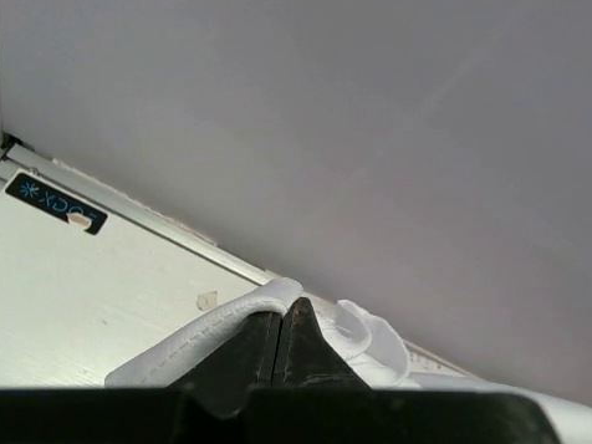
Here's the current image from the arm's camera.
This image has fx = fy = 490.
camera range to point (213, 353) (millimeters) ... 96
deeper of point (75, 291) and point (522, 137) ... point (75, 291)
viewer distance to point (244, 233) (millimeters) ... 638
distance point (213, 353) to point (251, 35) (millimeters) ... 376
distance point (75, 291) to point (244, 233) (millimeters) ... 212
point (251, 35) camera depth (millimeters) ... 423
